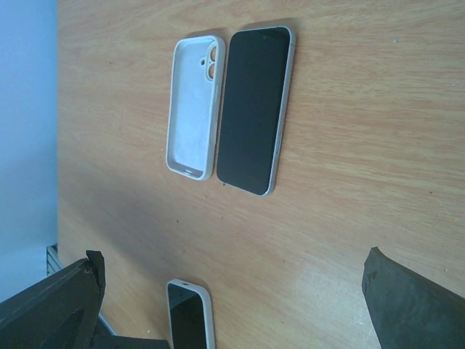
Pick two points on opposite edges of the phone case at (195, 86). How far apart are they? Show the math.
Real size ≈ 15.4 cm
Edge pixels: (187, 176), (201, 36)
Size in pixels = sqrt((201 - 187)^2 + (176 - 36)^2) = 141 px
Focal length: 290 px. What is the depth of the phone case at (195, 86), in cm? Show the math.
Distance = focal length * real size / size in pixels = 290 * 15.4 / 141 = 31.7 cm
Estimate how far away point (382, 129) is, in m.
0.20
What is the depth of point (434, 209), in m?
0.18
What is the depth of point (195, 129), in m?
0.33
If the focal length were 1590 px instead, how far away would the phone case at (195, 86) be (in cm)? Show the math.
Distance = focal length * real size / size in pixels = 1590 * 15.4 / 141 = 173.7 cm
